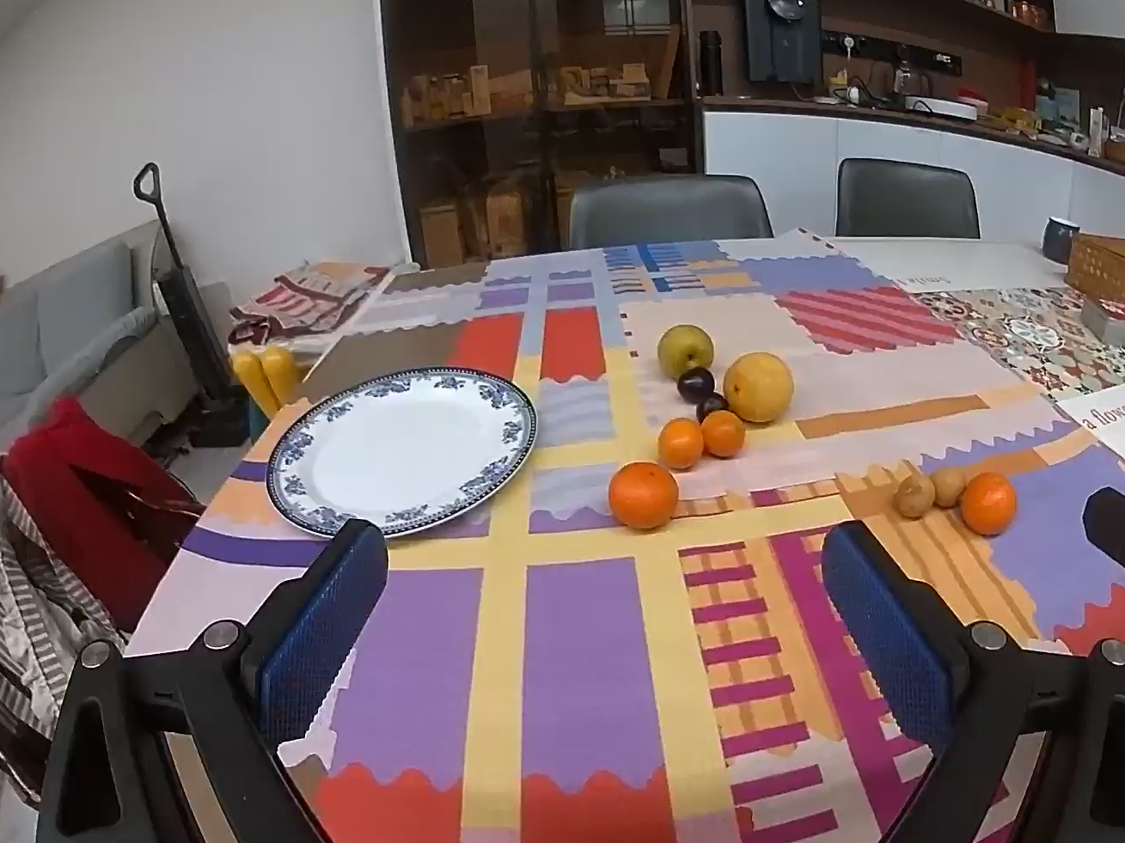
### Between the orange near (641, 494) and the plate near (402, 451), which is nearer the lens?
orange

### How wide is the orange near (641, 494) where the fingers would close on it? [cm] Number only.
3.9

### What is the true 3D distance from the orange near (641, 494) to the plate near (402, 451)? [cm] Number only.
19.2

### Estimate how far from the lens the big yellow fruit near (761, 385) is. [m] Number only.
0.359

